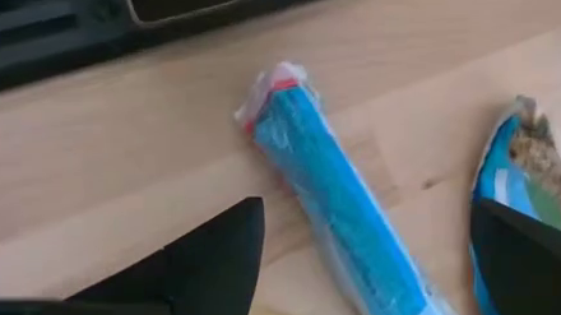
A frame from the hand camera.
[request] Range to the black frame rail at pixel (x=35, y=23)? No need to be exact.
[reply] 156 millimeters from the camera.
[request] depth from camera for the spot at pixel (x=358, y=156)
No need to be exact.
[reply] 174 millimeters from the camera.
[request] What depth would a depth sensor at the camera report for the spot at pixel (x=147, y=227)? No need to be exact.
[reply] Roughly 156 millimeters.
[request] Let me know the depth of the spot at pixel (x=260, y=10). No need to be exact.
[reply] It's roughly 177 millimeters from the lens.
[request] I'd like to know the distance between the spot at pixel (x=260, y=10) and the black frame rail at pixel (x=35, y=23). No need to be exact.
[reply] Roughly 83 millimeters.
